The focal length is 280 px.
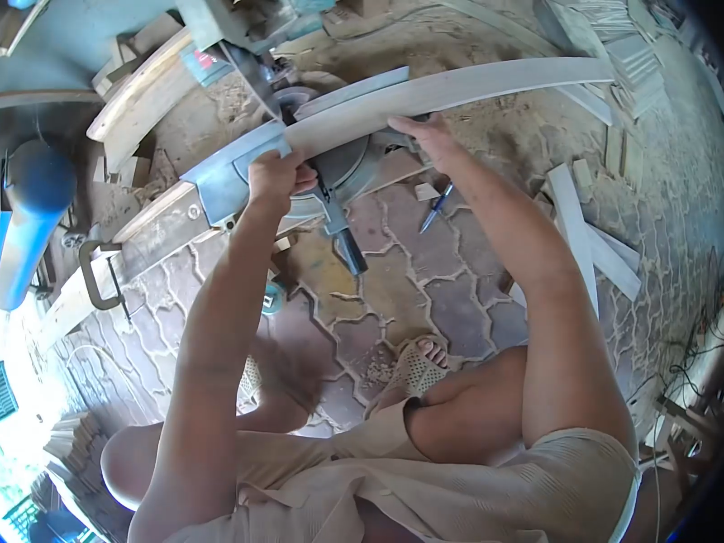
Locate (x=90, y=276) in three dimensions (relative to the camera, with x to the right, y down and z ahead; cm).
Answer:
(-61.8, 1.6, 40.9)

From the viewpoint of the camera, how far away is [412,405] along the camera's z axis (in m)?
0.386

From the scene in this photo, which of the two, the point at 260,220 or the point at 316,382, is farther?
the point at 316,382

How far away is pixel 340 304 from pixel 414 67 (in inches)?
23.00

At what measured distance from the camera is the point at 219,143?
57.0cm

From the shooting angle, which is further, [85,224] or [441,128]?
[85,224]

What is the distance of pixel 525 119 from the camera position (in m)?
0.518

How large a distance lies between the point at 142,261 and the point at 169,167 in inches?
10.73

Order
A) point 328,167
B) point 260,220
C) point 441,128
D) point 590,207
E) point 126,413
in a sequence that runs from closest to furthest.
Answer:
point 260,220
point 441,128
point 328,167
point 590,207
point 126,413

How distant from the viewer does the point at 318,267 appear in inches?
22.99

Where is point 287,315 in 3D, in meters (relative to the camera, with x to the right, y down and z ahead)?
(-0.166, 0.100, 0.605)

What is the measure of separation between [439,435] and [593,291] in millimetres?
577

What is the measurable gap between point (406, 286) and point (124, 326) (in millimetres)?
842

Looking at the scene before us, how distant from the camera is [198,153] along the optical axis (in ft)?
1.871

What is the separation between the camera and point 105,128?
1.415 feet

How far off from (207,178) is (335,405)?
594 mm

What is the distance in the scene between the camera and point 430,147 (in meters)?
0.398

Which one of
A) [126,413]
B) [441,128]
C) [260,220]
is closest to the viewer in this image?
[260,220]

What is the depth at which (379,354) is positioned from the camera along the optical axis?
0.617m

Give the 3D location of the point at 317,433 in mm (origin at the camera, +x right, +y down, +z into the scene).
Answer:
(-110, 435, 650)

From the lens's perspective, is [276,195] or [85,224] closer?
[276,195]

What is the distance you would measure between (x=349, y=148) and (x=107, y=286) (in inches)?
26.12

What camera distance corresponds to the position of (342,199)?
487 millimetres
